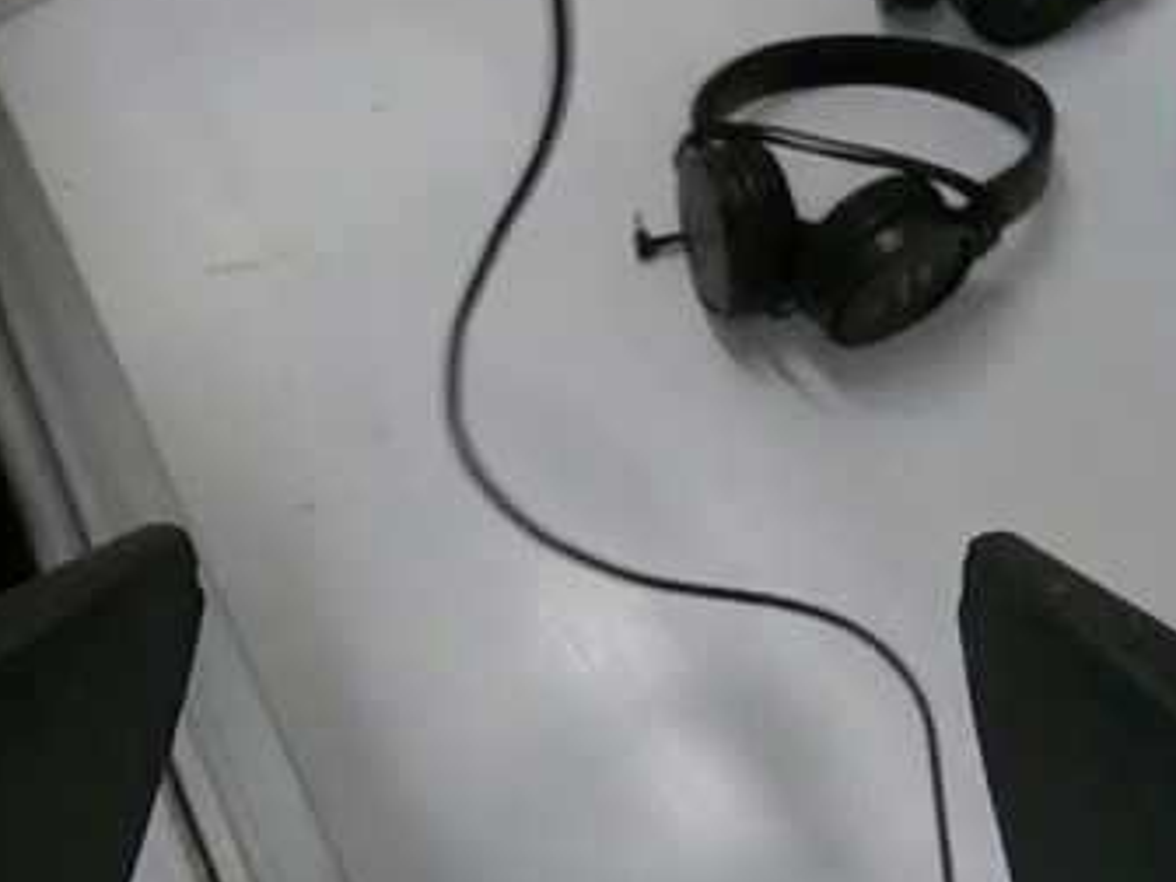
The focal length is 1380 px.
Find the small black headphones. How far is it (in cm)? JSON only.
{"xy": [894, 250], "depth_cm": 48.3}
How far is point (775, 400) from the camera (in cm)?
53.0
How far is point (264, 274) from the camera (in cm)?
61.4
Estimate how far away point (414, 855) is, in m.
0.453
